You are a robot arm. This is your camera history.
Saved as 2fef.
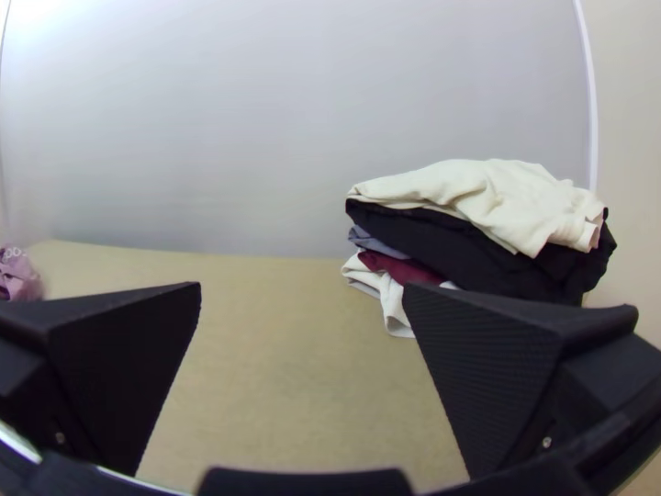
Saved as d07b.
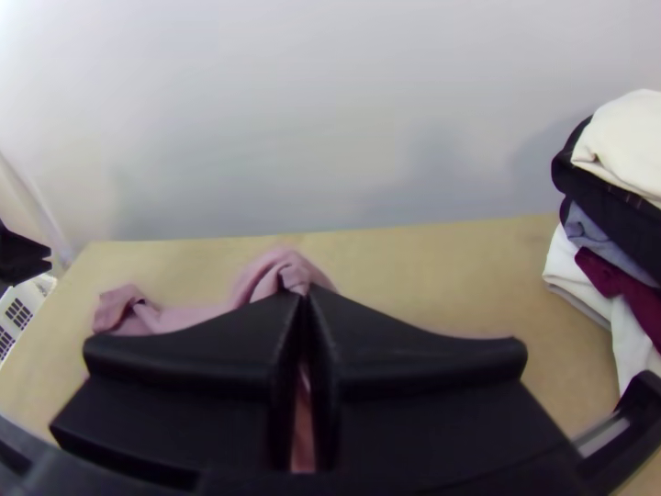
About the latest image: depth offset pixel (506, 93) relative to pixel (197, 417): 27 cm
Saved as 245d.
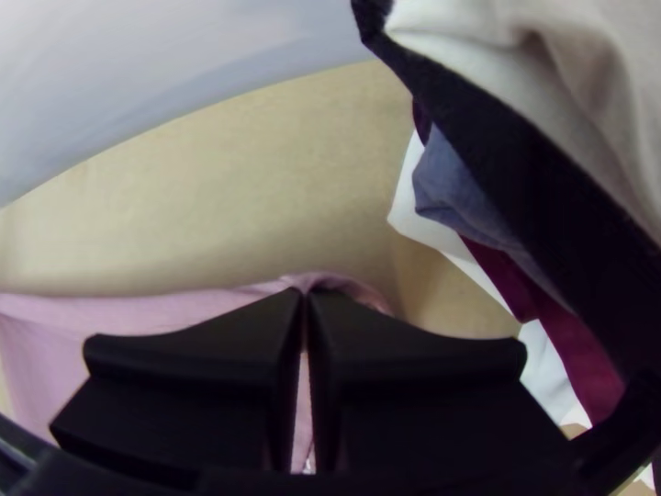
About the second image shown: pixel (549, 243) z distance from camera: 28 cm
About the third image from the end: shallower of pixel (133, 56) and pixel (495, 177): pixel (495, 177)
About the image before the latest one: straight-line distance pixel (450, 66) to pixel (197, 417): 39 cm
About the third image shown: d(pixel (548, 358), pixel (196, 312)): 20 cm
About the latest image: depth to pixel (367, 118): 18 cm
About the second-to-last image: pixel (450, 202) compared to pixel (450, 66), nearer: pixel (450, 66)
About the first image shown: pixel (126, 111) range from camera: 60 cm
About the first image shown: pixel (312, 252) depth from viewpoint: 68 cm
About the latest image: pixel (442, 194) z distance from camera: 8 cm
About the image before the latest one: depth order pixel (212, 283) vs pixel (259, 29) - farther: pixel (212, 283)
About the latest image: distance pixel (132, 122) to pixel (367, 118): 32 cm
